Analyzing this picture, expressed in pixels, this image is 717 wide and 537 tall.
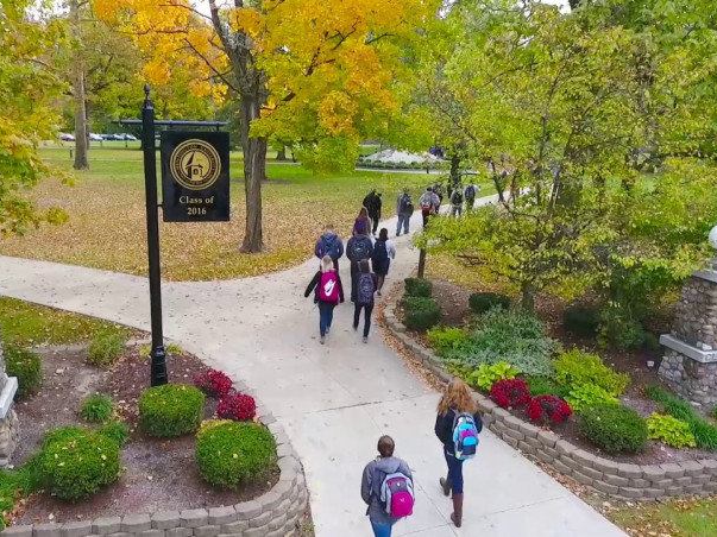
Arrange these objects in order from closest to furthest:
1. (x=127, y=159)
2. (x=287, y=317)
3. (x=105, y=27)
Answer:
1. (x=287, y=317)
2. (x=105, y=27)
3. (x=127, y=159)

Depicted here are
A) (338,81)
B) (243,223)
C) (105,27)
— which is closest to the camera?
(338,81)

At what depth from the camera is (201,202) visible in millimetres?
7389

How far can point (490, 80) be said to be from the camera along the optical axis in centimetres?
895

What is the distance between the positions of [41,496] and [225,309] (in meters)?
5.84

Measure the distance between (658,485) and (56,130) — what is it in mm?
7426

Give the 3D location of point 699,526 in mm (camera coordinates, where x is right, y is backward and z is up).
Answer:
(3345, -6236, -2538)

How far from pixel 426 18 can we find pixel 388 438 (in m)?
10.6

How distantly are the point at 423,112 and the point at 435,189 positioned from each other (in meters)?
1.21

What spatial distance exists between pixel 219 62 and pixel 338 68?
23.3 ft

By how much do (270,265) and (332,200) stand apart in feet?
37.3

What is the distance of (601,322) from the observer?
9.53 m

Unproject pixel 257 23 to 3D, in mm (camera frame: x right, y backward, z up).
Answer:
(-2053, -12608, 4975)

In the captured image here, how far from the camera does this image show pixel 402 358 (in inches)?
370

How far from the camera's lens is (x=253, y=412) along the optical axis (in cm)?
688

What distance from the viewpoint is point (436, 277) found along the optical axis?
1385 centimetres

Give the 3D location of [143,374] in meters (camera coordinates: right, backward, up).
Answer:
(-2.77, -7.94, -1.37)

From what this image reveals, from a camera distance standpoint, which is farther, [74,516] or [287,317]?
[287,317]

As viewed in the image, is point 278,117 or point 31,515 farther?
point 278,117

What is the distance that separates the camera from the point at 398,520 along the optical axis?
17.9 feet

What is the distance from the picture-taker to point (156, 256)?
7.13m

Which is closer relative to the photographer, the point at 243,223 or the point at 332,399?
the point at 332,399

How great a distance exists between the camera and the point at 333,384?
839cm
